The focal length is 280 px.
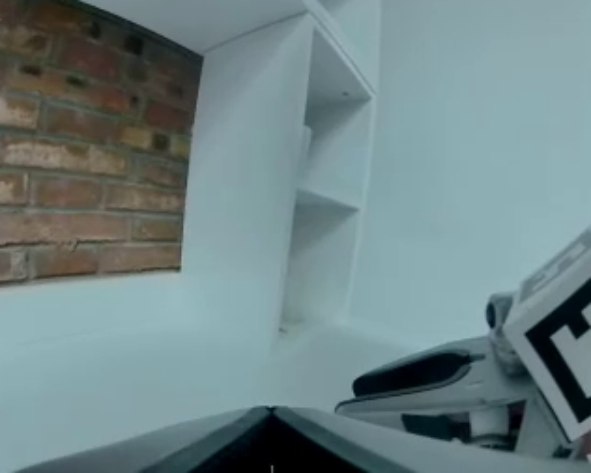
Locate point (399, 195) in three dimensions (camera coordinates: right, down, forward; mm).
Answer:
(245, -100, 654)

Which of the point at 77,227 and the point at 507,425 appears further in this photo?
the point at 77,227

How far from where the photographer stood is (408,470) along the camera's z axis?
55 mm

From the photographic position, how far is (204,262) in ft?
1.522

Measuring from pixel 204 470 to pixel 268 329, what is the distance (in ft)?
1.104

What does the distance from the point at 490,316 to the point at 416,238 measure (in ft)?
1.726

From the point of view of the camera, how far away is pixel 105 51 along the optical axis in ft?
1.323

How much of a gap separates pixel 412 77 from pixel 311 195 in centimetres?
49.6

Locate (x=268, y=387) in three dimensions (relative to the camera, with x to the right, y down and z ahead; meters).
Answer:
(-0.031, 0.180, 0.305)

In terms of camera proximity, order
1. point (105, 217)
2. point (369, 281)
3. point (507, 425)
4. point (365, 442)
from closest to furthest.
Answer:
point (365, 442), point (507, 425), point (105, 217), point (369, 281)

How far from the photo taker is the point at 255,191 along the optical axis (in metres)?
0.408

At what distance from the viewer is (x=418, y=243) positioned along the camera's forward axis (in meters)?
0.655

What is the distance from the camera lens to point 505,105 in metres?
0.670

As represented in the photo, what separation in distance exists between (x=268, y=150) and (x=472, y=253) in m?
0.580

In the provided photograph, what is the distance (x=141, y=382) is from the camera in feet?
0.890

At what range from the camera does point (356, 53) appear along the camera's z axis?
0.497 meters

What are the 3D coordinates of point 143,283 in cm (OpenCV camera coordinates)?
(-26.2, 7.6, 44.0)

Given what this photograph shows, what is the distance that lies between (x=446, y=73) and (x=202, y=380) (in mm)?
885

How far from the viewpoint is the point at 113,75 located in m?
0.425

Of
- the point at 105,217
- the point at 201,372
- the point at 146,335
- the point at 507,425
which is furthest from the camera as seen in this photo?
the point at 105,217

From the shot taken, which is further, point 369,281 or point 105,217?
point 369,281

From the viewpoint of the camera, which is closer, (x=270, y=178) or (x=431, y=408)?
(x=431, y=408)

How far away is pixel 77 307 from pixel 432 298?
0.741 meters
